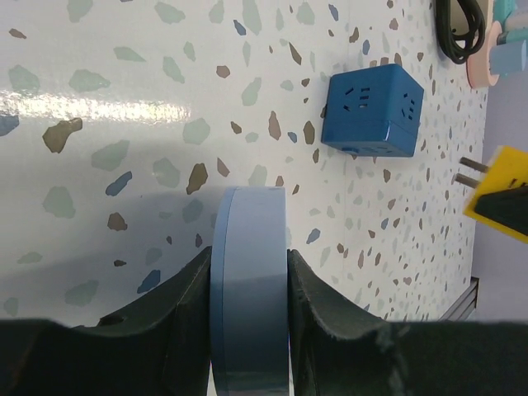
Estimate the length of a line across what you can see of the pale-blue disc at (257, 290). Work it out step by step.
True size ~ 2.6 cm
Endpoints: (209, 292), (286, 290)
Size in pixels = sqrt((286 - 209)**2 + (292 - 290)**2) = 77 px
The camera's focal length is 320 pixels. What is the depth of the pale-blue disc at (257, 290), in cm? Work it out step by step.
Distance = focal length * true size / size in pixels = 320 * 2.6 / 77 = 10.8 cm
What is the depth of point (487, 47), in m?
0.496
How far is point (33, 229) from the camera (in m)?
0.140
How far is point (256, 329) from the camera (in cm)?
10.6
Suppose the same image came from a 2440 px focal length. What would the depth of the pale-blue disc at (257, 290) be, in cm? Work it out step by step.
Distance = focal length * true size / size in pixels = 2440 * 2.6 / 77 = 82.4 cm
